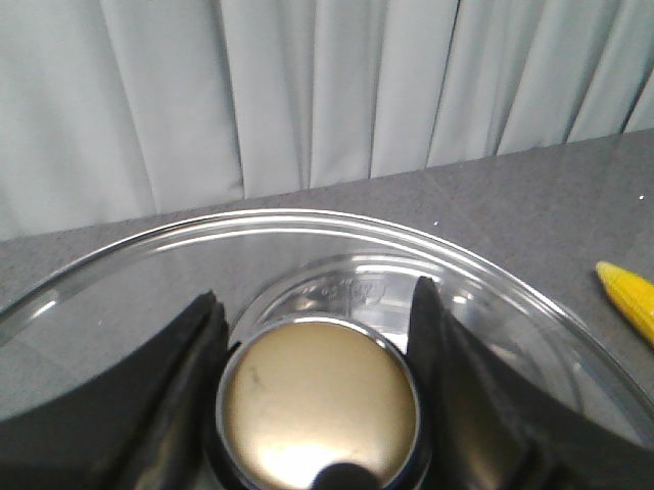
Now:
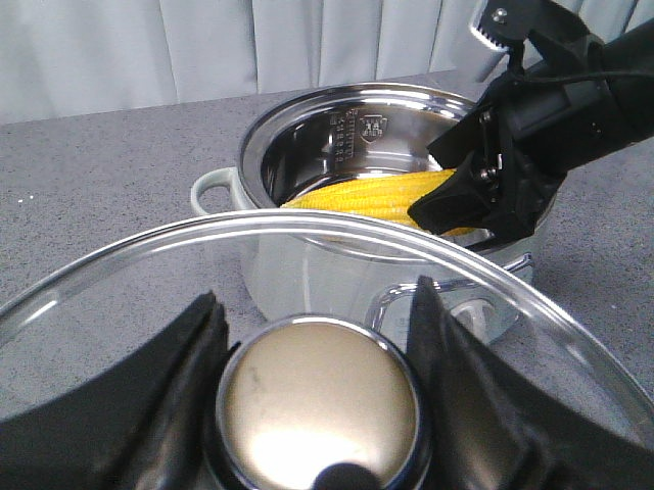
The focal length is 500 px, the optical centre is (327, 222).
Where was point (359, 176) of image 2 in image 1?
hidden
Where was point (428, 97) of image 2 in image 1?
hidden
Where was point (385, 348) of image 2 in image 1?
moved
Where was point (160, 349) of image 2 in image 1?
on the gripper
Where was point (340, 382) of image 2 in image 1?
moved
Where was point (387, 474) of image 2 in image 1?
moved
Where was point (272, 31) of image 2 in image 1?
[259, 140]
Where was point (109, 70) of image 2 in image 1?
[81, 187]
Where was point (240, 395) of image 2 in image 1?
moved
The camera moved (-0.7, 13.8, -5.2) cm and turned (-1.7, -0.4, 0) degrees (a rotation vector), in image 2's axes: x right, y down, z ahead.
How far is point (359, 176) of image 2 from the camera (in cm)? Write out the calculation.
Same point in image 1: hidden, so can't triangulate
Estimated depth ≈ 48.9 cm
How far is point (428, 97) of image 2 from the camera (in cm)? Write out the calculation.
Same point in image 1: hidden, so can't triangulate
Estimated depth ≈ 45.6 cm
